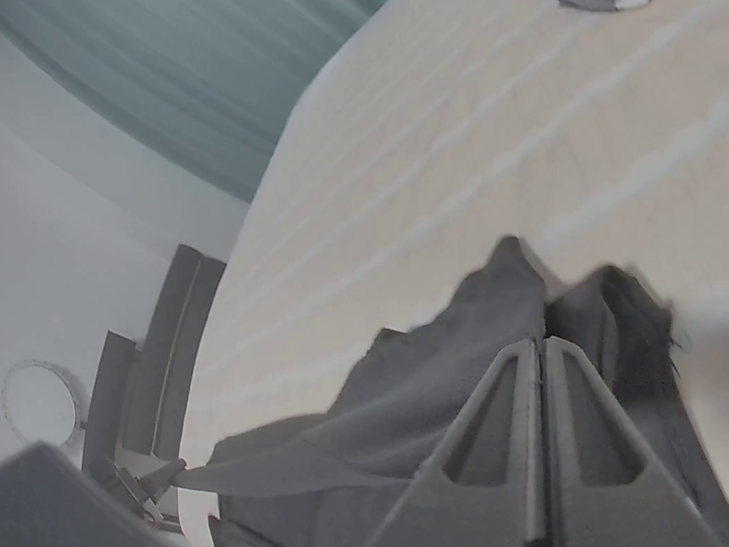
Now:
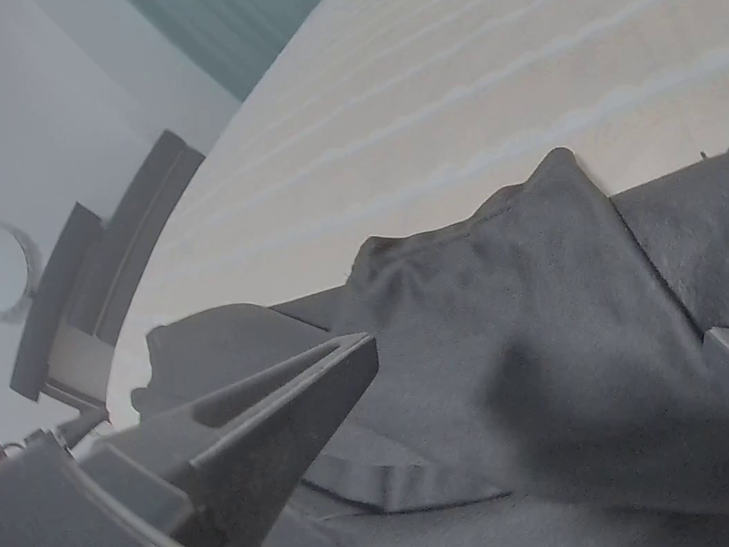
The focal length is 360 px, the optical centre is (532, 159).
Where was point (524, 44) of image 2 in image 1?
[472, 165]
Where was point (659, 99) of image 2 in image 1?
[592, 228]
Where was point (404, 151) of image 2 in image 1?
[388, 288]
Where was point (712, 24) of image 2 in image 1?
[637, 128]
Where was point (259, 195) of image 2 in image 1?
[276, 324]
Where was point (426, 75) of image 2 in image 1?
[395, 201]
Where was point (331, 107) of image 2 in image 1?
[322, 232]
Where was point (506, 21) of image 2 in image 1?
[455, 135]
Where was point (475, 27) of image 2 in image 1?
[430, 143]
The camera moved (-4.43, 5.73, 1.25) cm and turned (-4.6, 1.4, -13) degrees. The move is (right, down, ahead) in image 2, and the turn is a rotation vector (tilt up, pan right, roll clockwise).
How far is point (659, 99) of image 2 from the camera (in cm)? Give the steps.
Same point in image 1: (592, 228)
Lens distortion: small
Without the rotation = (592, 228) rotated by (4.6, -1.4, 13) degrees = (569, 209)
Shift in y = 209 - 99 = 110 px
Pixels from centre = 209 - 159 = 50 px
Depth = (focal length * move down - pixels from centre * move ahead) / shift = (360 * 5.73 - 50 * 1.25) / 110 = (2062.8 - 62.5) / 110 = 2000.3 / 110 = 18.2 cm
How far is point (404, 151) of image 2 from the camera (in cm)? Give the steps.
Same point in image 1: (388, 288)
Lens distortion: too large to triangulate
Depth by eye: about 25.5 cm
